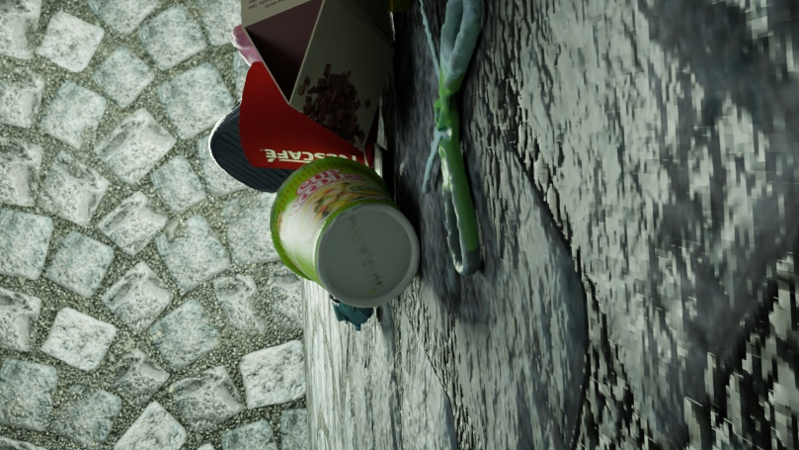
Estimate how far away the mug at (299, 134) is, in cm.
73.8
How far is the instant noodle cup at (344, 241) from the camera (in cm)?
63.8
